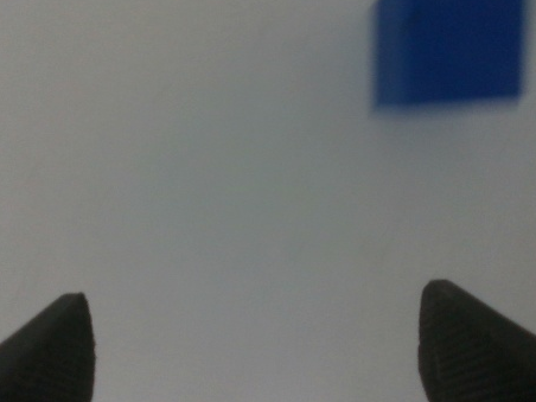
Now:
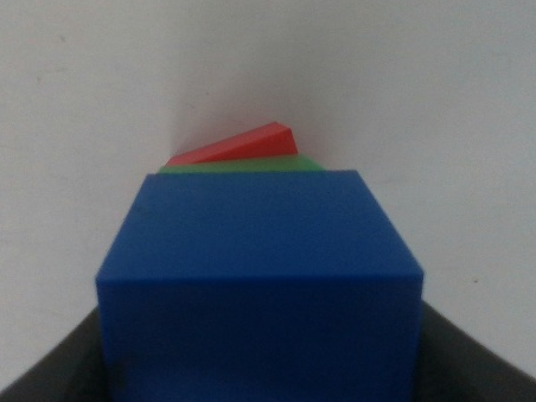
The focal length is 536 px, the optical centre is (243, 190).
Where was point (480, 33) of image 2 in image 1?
out of view
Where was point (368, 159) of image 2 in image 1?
out of view
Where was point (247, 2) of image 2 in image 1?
out of view
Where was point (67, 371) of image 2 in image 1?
on the gripper
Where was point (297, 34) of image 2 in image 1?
out of view
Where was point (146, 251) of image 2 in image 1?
on the gripper
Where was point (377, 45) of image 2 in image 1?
out of view
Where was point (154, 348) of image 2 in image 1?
moved
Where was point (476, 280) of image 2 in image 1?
out of view
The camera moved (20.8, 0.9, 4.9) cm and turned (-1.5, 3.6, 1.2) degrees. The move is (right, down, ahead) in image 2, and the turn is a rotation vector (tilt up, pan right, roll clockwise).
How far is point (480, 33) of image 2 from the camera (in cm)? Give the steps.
In image 1: out of view, so can't triangulate
Depth ≈ 24.3 cm
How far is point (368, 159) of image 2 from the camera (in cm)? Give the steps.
In image 1: out of view, so can't triangulate
Depth ≈ 24.7 cm
